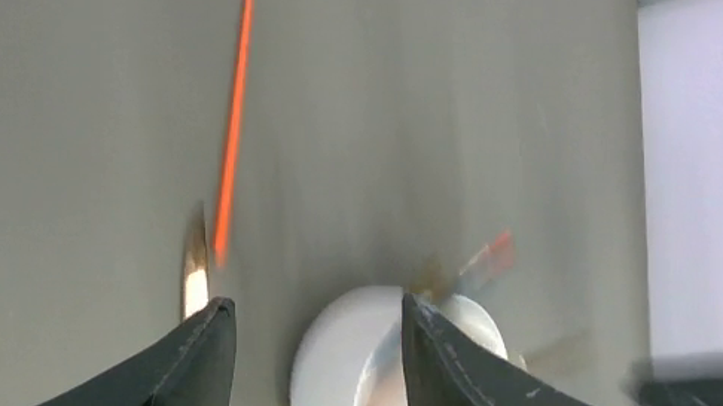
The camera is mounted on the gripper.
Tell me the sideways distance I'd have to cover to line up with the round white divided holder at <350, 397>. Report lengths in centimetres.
right 2.1 centimetres
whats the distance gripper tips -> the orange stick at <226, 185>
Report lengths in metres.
~0.258 metres
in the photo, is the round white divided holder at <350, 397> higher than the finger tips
no
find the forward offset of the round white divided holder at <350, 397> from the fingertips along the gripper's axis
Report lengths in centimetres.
~6.9 centimetres
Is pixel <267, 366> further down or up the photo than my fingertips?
down
